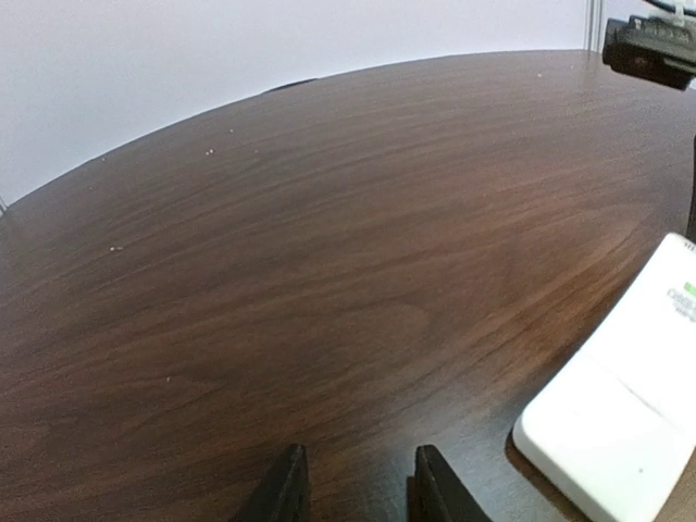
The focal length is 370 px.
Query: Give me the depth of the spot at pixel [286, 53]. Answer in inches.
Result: 18.0
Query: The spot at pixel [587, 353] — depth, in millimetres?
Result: 103
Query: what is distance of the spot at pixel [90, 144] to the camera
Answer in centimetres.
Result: 42.2
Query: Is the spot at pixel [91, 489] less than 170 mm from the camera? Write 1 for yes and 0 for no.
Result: 1
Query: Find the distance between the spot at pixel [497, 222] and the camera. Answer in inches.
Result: 7.2
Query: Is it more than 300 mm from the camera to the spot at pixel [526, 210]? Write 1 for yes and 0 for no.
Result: 0
